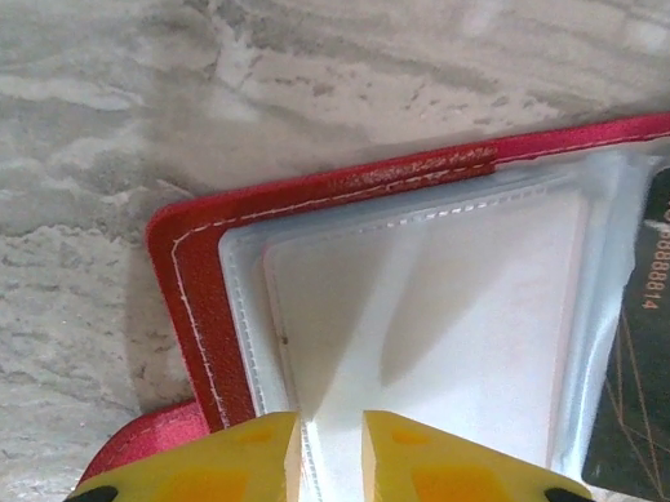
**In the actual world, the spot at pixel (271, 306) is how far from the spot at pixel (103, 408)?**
1.5 in

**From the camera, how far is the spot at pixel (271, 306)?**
3.5 in

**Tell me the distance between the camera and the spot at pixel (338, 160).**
3.2 in

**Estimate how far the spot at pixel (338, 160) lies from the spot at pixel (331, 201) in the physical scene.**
0.3 in

